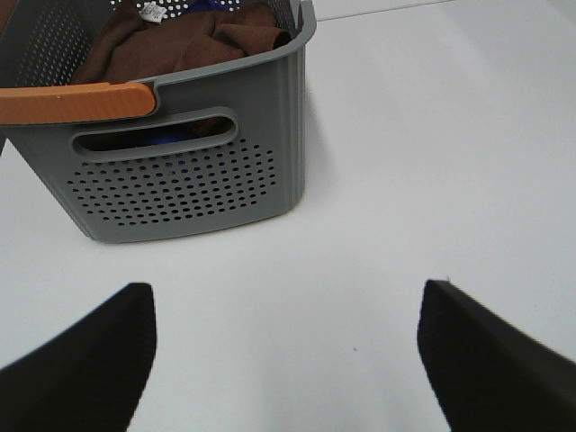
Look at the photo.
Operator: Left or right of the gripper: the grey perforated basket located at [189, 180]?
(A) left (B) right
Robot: (A) left
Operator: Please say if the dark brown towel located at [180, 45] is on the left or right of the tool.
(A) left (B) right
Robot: (A) left
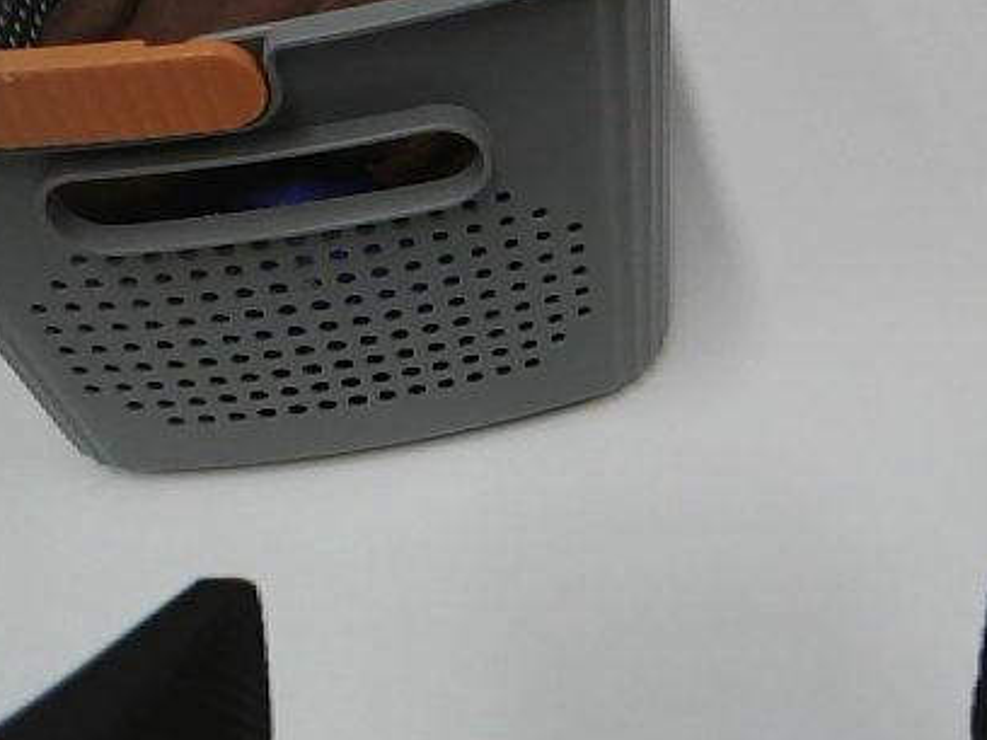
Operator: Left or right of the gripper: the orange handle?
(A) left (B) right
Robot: (A) left
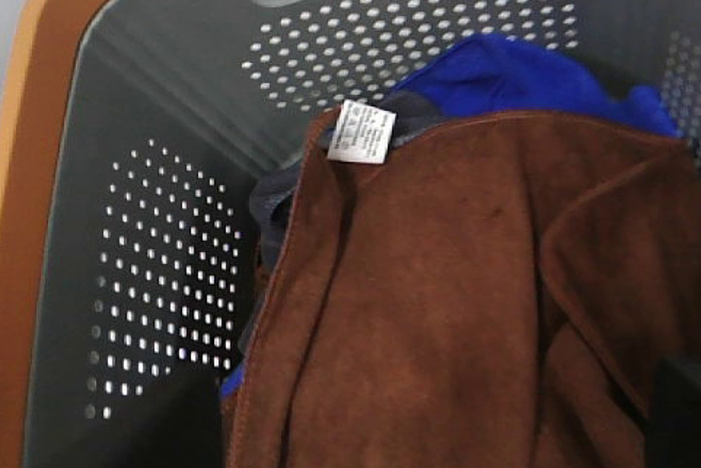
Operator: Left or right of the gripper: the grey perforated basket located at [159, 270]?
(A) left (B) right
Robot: (A) left
